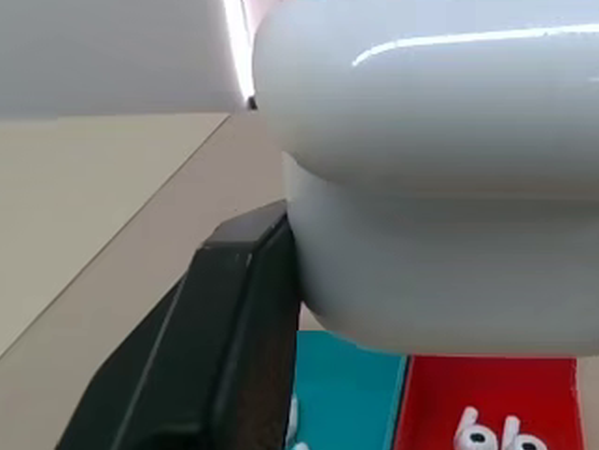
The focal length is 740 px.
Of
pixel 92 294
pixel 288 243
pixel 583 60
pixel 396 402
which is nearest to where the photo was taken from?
pixel 583 60

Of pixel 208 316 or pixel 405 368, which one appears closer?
pixel 208 316

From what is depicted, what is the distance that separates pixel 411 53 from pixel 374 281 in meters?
0.03

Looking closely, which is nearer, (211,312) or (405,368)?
(211,312)

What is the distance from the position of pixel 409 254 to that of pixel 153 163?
60.3 centimetres

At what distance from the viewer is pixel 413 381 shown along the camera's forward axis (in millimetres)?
332

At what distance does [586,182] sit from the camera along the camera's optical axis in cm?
7.1

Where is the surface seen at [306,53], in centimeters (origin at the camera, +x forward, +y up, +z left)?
(7.4, 1.7, -0.1)

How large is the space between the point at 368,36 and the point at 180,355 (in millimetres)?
35

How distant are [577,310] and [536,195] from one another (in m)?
0.02

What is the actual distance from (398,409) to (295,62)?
0.25m

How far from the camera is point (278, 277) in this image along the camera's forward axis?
0.297ft

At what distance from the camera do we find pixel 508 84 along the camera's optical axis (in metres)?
0.07

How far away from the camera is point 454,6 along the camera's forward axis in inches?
2.85

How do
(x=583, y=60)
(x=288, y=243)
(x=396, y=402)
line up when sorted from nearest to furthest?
(x=583, y=60) → (x=288, y=243) → (x=396, y=402)

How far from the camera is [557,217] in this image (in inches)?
3.15

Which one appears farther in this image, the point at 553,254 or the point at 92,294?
the point at 92,294

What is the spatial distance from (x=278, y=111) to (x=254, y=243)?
0.02 m

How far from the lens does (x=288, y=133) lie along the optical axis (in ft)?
0.26

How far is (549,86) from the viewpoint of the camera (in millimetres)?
68

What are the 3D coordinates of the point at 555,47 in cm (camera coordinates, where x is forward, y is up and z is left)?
(6.8, 1.7, -2.5)

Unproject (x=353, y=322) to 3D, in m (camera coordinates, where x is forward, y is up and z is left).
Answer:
(0.095, -0.012, -0.007)

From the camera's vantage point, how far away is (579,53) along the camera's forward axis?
6.7 cm
